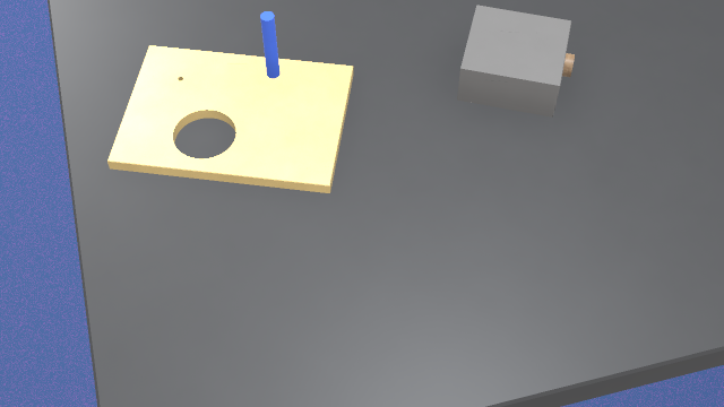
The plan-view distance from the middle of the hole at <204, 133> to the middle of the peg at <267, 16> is 7.9 cm.
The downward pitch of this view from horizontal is 54 degrees.
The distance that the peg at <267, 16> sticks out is 6.3 cm.
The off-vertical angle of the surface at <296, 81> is 90 degrees.
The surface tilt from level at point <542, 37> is 0 degrees.
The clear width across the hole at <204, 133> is 4.8 cm.
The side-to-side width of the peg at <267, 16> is 1.0 cm.
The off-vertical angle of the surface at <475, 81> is 0 degrees.
